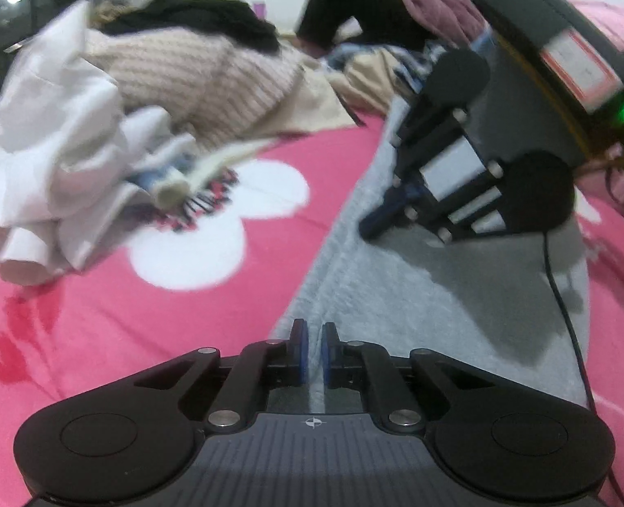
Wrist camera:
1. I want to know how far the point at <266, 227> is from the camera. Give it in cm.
Approx. 23.6 cm
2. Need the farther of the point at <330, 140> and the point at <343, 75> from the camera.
The point at <343, 75>
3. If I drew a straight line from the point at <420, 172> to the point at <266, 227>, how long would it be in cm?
Approx. 12.1 cm
